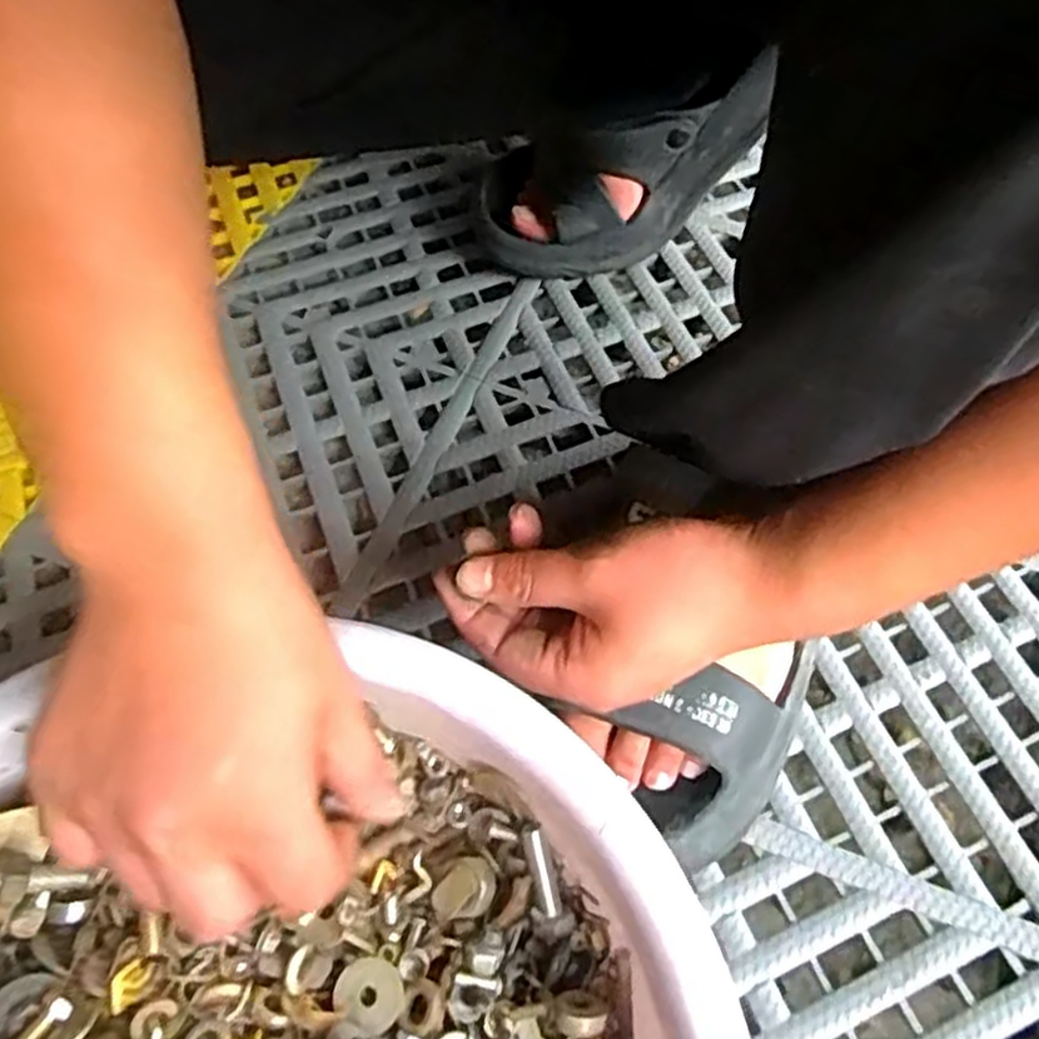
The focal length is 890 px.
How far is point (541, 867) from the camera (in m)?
0.34
